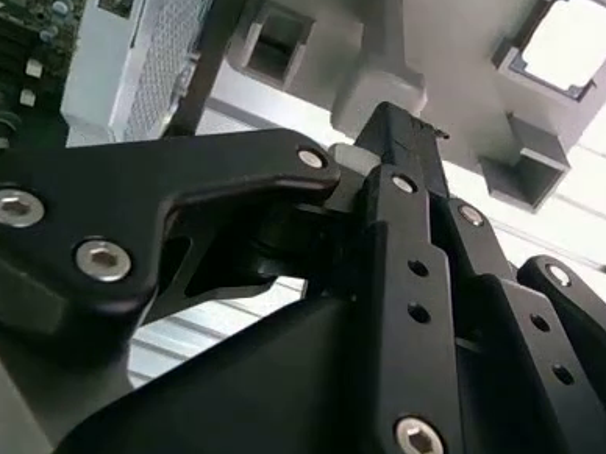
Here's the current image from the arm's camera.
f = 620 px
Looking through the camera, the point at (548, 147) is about 34.9 cm away.
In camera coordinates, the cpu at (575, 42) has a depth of 31.7 cm.
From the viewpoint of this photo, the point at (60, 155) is 8.6 cm away.
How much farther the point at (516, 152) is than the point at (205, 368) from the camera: 30.8 cm.
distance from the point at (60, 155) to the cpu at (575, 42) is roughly 30.8 cm
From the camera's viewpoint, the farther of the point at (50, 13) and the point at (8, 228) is the point at (50, 13).
